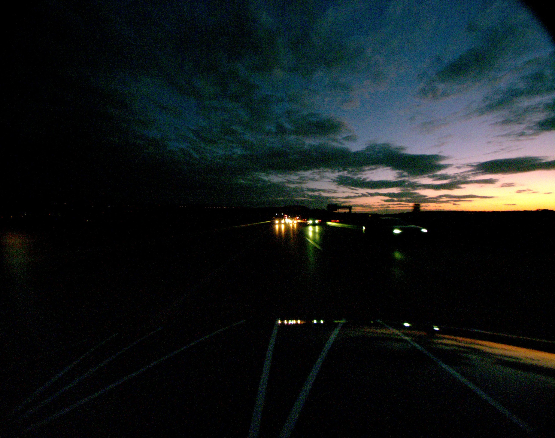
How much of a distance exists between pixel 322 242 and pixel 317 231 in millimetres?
10329

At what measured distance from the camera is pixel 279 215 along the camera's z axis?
6546 cm

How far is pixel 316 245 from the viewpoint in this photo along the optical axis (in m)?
11.8

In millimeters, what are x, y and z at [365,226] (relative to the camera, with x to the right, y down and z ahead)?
(6589, 428, 14801)

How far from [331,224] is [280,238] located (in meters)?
24.3

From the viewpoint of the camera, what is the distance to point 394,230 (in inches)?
519

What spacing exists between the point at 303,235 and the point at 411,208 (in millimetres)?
38150

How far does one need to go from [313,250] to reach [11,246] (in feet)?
97.7

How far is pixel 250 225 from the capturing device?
132 feet

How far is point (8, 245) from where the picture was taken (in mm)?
19354

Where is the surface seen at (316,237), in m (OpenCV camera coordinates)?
(3.10, 1.37, 16.07)

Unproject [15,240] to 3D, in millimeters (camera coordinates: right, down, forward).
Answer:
(-28331, 2109, 20984)

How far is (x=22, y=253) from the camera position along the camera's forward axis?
1620 cm

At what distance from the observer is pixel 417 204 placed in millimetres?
43903

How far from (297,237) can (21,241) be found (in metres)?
29.1

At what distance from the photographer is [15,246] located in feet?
63.3

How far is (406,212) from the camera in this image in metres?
44.8
